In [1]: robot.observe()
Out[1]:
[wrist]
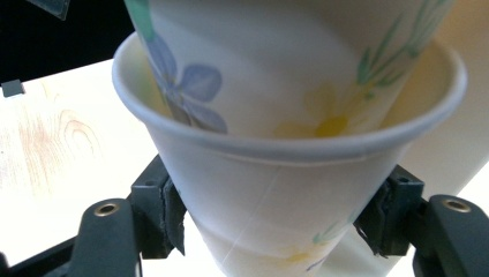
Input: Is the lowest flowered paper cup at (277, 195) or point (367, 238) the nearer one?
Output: the lowest flowered paper cup at (277, 195)
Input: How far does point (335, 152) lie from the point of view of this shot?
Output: 4.2cm
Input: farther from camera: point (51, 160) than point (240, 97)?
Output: yep
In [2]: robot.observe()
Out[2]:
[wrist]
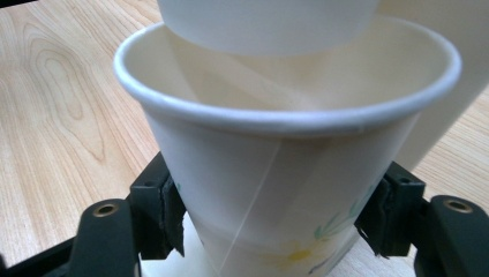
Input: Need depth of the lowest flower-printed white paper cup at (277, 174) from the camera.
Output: 4.3cm
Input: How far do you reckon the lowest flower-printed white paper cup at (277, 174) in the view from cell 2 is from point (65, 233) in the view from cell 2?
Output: 13.3cm
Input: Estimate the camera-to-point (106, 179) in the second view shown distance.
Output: 14.7cm
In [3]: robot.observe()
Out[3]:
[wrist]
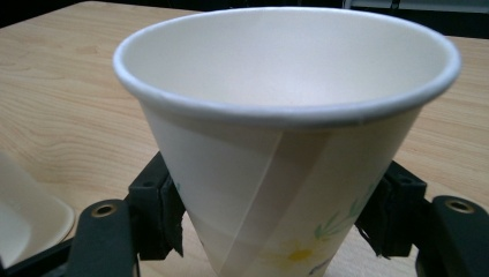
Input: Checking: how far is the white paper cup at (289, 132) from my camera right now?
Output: 3.6cm
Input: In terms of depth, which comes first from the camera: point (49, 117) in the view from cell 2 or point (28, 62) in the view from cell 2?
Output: point (49, 117) in the view from cell 2
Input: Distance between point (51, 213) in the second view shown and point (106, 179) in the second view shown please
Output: 3.1cm
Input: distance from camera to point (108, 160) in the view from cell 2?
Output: 15.6cm
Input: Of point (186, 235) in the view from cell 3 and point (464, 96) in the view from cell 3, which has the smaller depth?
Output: point (186, 235) in the view from cell 3
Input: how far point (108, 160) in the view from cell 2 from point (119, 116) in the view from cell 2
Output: 4.2cm
